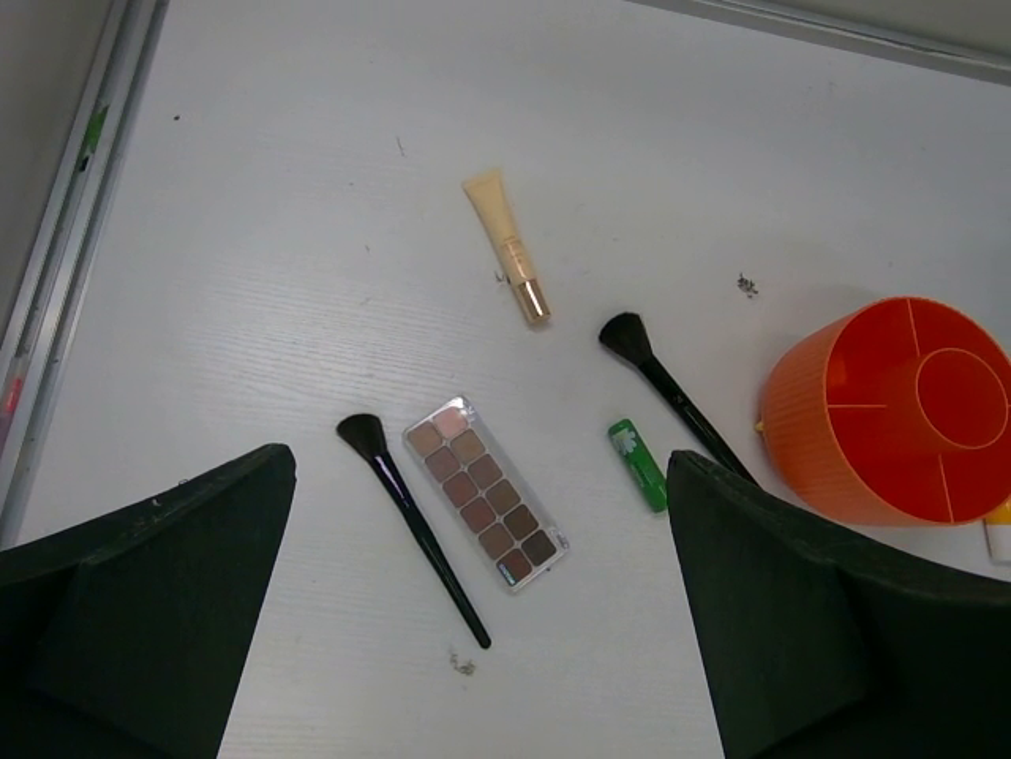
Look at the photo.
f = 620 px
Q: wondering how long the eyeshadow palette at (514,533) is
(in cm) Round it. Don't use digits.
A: Thirteen centimetres
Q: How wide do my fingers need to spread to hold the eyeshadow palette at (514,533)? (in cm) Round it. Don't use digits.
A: Five centimetres
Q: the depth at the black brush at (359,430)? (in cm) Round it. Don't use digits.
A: Forty-one centimetres
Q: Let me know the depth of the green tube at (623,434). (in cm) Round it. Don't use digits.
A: Forty-three centimetres
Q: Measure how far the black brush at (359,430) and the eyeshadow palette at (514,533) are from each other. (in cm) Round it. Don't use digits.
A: Twelve centimetres
